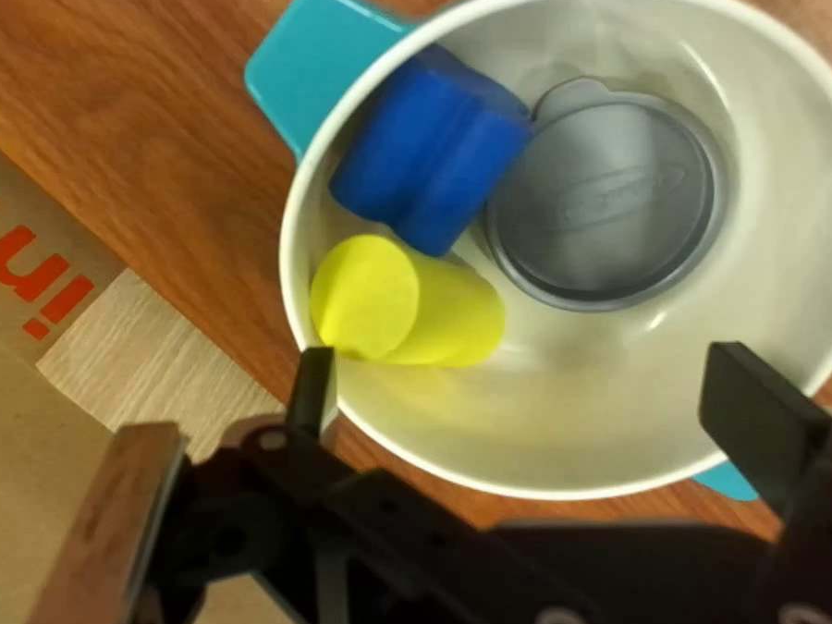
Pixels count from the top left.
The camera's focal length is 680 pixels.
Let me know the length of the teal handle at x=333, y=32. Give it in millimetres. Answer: Roughly 30 mm at its longest.
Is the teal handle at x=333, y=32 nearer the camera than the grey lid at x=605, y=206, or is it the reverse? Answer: That's the teal handle.
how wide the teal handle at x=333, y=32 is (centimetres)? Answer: It's about 1.8 cm across.
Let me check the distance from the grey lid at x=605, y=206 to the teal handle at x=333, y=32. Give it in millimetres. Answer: Estimated: 98 mm.
